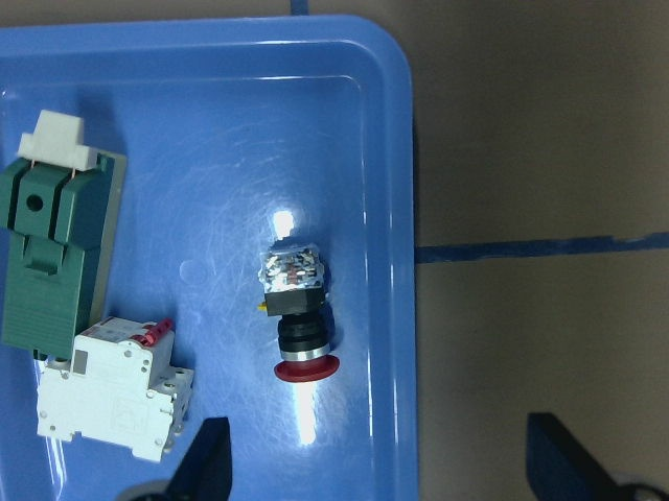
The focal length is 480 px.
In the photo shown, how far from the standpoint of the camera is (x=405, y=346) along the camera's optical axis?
272mm

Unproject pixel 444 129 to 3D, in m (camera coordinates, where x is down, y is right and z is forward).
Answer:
(-0.071, 0.062, 0.281)

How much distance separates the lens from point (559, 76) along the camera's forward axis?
27.5cm

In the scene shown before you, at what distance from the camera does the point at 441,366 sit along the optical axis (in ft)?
1.003

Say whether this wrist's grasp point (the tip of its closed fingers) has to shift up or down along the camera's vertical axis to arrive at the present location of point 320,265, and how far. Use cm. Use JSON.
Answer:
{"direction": "up", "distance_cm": 5.0}

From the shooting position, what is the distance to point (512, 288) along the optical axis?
296 millimetres

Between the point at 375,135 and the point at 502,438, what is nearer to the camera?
the point at 375,135

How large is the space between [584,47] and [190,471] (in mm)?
288

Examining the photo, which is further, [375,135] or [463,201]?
[463,201]

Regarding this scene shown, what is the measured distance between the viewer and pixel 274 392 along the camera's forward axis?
30.8 cm

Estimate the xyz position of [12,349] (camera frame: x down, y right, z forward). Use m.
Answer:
(0.057, -0.190, 0.282)

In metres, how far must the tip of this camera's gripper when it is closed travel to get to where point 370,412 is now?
0.155

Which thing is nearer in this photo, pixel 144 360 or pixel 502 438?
pixel 144 360

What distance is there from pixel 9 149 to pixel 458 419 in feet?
1.044

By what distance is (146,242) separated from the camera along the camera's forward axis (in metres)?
0.293

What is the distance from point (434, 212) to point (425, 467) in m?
0.167

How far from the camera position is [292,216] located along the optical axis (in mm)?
289

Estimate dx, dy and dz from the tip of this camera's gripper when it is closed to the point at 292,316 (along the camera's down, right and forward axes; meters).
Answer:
(-0.021, -0.038, 0.114)

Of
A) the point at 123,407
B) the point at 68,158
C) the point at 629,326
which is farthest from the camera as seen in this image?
the point at 629,326

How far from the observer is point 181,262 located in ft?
0.969

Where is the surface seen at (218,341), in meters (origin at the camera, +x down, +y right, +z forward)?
(0.056, -0.074, 0.304)

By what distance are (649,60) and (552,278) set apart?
13.5cm

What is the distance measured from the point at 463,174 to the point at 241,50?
0.464 ft

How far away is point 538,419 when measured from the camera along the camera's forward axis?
0.138m

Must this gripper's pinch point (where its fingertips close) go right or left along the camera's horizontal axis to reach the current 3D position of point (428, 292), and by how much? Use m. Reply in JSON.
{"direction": "right", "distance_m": 0.043}

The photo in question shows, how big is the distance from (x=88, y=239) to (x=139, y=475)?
16.4 cm

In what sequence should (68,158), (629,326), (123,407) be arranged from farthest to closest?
(629,326) → (123,407) → (68,158)
